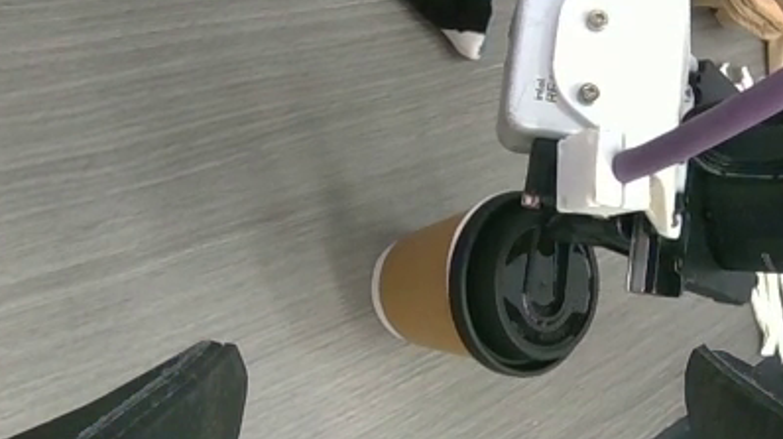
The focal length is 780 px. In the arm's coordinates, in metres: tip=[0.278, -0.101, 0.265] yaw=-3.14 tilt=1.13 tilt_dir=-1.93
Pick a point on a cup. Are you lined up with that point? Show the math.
Cup: at (475, 286)
Spot straight below the gripper: (133, 359)
Error right in the image ≈ 0.120 m
Error up in the image ≈ 0.033 m
Image right, in the arm's axes = (cos(yaw), sin(yaw)) = (cos(-3.14), sin(-3.14)) = (-1.000, -0.002)
Image up, in the arm's axes = (-sin(yaw), cos(yaw)) = (0.002, -1.000)
Move = error right · image right + error up · image up = 0.120 · (-1.000, -0.002) + 0.033 · (0.002, -1.000) = (-0.120, -0.033) m
Target = tip + move = (0.278, -0.101) + (-0.120, -0.033) = (0.158, -0.134) m
Length of the move = √((-0.120)² + (-0.033)²) = 0.124 m
Lined up (within 0.02 m)? 0.124 ≥ 0.02, so no
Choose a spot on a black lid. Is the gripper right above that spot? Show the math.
Black lid: at (524, 288)
Spot straight below the gripper: (133, 359)
Error right in the image ≈ 0.145 m
Error up in the image ≈ 0.034 m
Image right, in the arm's axes = (cos(yaw), sin(yaw)) = (cos(-3.14), sin(-3.14)) = (-1.000, -0.002)
Image up, in the arm's axes = (-sin(yaw), cos(yaw)) = (0.002, -1.000)
Move = error right · image right + error up · image up = 0.145 · (-1.000, -0.002) + 0.034 · (0.002, -1.000) = (-0.145, -0.034) m
Target = tip + move = (0.278, -0.101) + (-0.145, -0.034) = (0.133, -0.135) m
Length of the move = √((-0.145)² + (-0.034)²) = 0.149 m
Lined up (within 0.02 m)? 0.149 ≥ 0.02, so no
